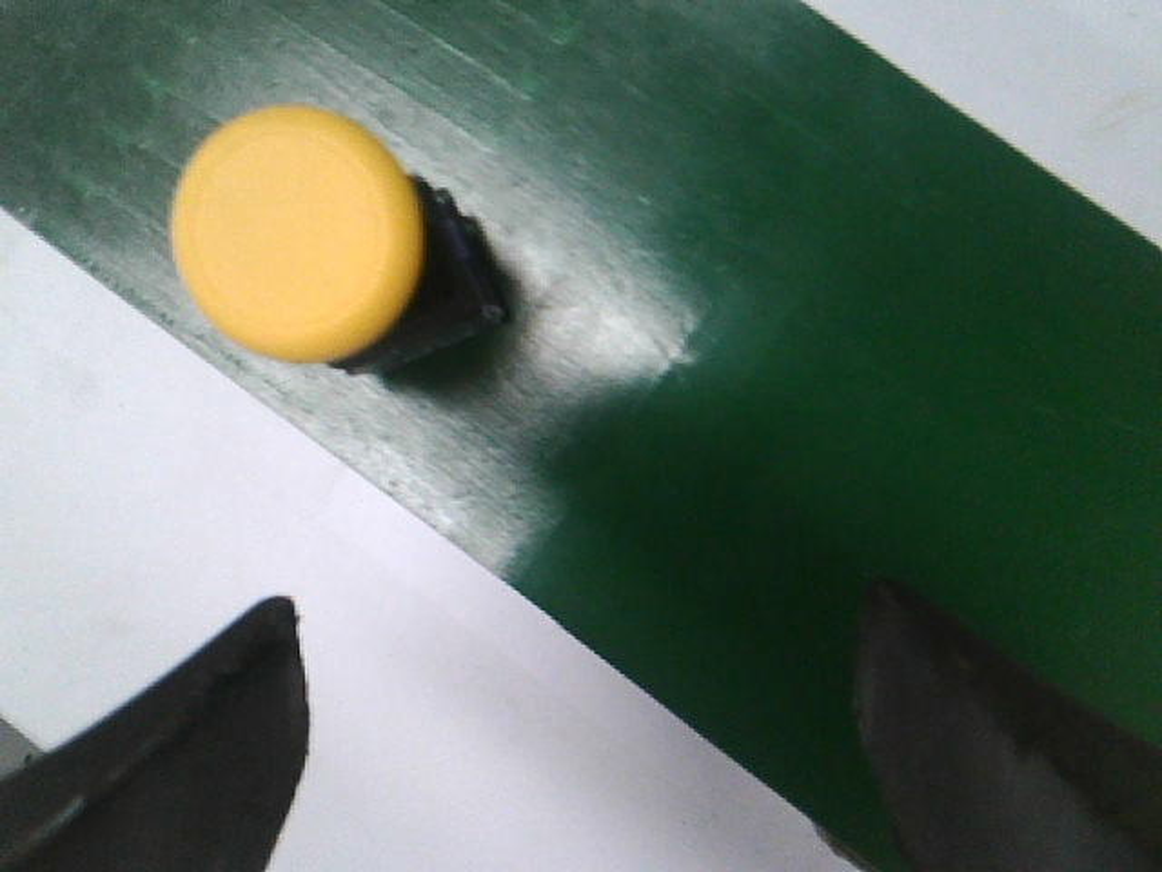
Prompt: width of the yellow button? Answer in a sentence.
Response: The real-world width of the yellow button is close to 37 mm.

